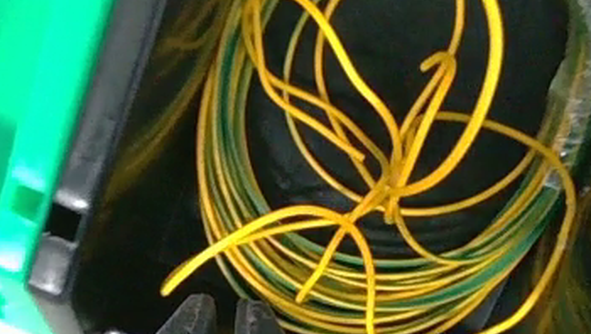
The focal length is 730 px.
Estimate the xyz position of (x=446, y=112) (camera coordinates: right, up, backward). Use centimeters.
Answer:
(4.0, 1.4, -20.2)

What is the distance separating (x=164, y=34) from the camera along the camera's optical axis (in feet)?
0.461

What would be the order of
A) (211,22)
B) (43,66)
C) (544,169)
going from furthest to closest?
(544,169), (211,22), (43,66)

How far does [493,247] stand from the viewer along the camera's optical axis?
7.74 inches

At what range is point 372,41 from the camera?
0.670 ft

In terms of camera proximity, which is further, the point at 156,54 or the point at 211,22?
the point at 211,22

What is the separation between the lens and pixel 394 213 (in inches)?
7.27

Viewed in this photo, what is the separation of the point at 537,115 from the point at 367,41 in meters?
0.050

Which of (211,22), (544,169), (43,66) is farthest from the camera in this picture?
(544,169)

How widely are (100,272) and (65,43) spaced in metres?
0.052

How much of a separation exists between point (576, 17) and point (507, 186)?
46 millimetres

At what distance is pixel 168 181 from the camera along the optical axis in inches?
7.57

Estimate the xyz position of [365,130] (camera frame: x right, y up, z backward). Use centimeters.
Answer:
(1.9, 1.0, -20.5)

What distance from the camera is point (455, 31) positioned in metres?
0.196

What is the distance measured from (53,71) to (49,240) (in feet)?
0.109

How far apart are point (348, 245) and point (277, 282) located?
0.022m

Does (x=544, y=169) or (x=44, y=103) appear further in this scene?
(x=544, y=169)

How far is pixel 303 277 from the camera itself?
0.198 meters

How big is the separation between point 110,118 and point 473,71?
10.5 cm

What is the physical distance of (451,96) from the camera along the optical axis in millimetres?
203

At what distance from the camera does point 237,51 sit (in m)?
0.193

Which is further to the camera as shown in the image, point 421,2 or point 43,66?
point 421,2

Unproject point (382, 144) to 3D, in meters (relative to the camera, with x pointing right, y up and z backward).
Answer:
(0.024, 0.006, -0.205)
